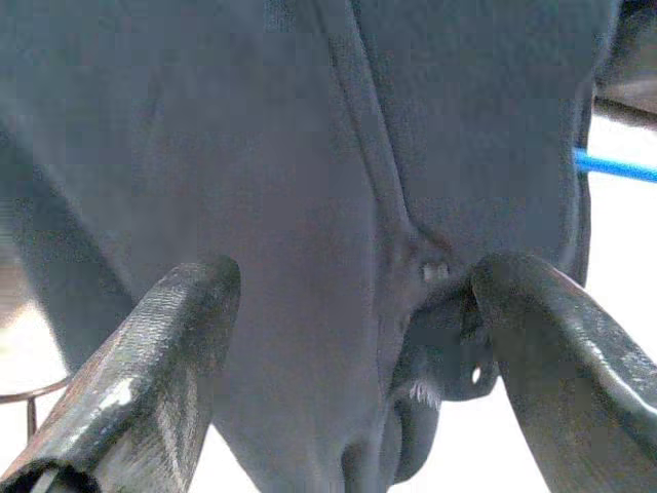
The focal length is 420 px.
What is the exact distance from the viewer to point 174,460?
63 millimetres

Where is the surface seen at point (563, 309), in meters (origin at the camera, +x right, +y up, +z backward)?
(0.039, -0.011, -0.070)

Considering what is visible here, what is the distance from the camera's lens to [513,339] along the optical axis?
81mm

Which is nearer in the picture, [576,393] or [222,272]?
[576,393]

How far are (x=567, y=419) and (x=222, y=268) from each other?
0.069 m

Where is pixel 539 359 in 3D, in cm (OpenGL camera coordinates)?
(3.6, -2.0, -7.3)

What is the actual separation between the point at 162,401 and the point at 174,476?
0.016m

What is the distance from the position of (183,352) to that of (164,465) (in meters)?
0.017

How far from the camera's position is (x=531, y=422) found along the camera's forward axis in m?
0.075

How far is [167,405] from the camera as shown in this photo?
6.0cm

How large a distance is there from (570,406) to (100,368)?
0.071 m

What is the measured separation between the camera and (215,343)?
0.245ft

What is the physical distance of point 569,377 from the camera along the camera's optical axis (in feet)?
0.214

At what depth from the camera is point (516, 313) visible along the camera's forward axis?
8.0 centimetres

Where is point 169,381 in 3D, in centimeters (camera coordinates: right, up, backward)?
(-2.4, -2.0, -6.0)

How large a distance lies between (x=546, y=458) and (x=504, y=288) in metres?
0.031

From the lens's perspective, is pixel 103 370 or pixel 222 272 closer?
pixel 103 370

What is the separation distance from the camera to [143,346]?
0.061 meters

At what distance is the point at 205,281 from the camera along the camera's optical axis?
8.0 centimetres
